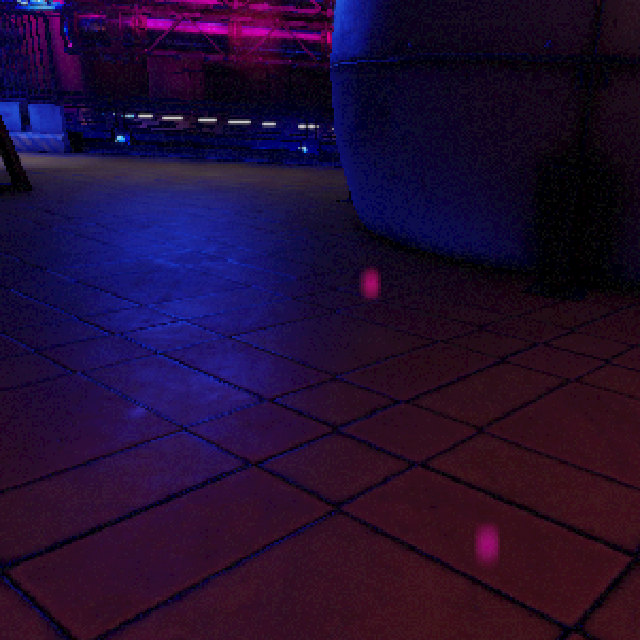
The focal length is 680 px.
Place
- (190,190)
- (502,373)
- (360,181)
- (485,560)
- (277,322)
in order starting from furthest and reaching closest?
(190,190)
(360,181)
(277,322)
(502,373)
(485,560)

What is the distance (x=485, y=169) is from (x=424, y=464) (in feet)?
12.6

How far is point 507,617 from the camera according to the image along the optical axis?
1722 millimetres

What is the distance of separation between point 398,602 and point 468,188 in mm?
4773

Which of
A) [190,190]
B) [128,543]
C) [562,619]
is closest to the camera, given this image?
[562,619]

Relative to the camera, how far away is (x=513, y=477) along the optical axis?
246 centimetres

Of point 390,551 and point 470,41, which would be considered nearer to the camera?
point 390,551

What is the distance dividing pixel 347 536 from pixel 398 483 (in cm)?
39

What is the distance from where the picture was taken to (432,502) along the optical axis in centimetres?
230

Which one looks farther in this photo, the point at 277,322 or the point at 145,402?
the point at 277,322

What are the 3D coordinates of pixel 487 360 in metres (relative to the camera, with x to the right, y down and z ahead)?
(0.97, 0.24, 3.75)

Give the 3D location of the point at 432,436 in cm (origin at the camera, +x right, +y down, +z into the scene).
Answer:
(49, 50, 281)

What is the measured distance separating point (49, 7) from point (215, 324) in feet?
156

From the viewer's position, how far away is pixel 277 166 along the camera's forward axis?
53.7 feet

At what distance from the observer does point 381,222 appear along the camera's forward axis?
745cm

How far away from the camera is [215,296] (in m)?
4.99

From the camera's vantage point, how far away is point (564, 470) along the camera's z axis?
8.22ft

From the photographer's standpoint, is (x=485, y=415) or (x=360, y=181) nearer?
(x=485, y=415)

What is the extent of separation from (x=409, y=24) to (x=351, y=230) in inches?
96.1

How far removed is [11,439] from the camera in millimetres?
2818

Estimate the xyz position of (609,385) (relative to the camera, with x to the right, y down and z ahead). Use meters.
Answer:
(1.53, 0.35, 3.38)

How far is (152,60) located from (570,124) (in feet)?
143

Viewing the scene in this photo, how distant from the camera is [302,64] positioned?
132 feet
